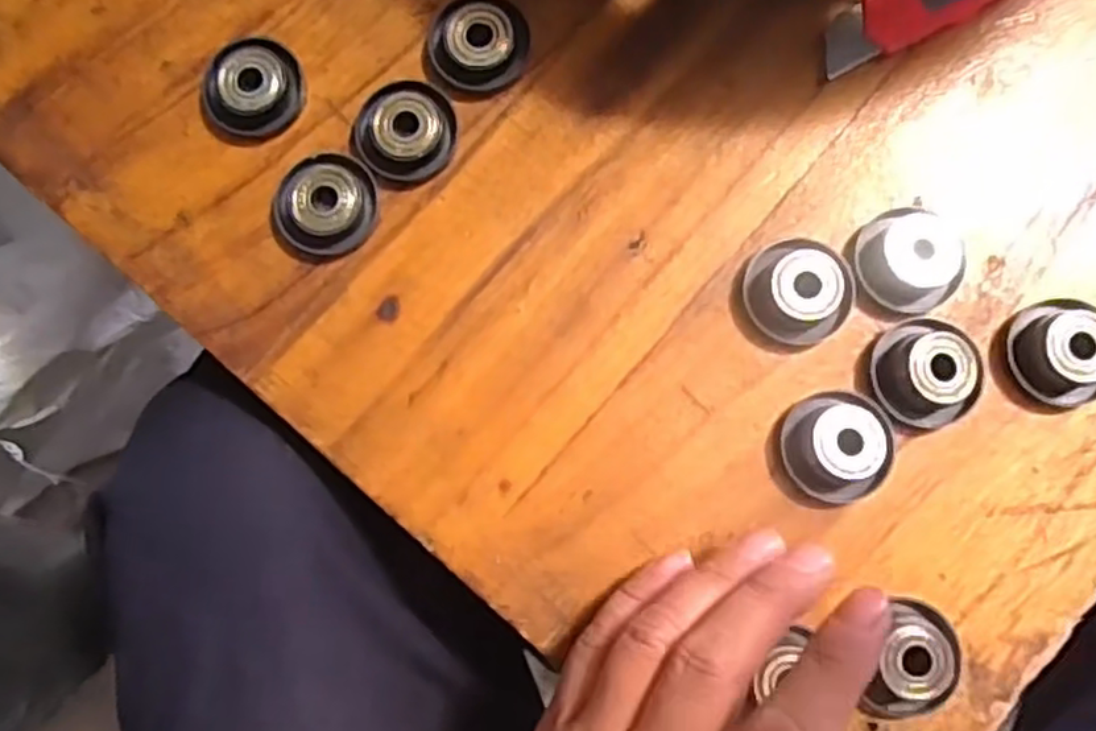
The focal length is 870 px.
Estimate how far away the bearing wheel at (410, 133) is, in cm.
27.9
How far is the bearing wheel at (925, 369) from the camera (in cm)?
25.9
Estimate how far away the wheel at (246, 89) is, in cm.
28.1
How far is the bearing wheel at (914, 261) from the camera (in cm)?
26.5
